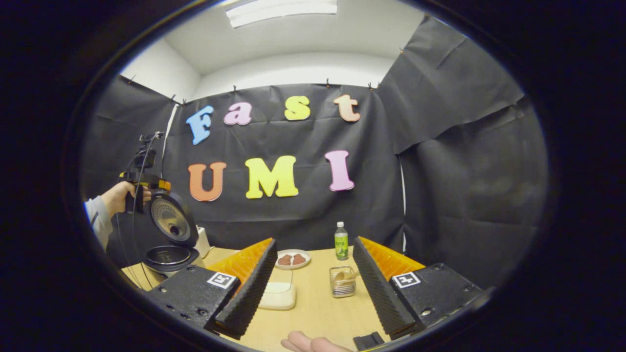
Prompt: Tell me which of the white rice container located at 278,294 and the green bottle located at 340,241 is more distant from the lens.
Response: green bottle

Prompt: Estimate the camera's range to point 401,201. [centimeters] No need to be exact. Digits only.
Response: 99

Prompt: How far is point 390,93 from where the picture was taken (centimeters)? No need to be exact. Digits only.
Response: 93

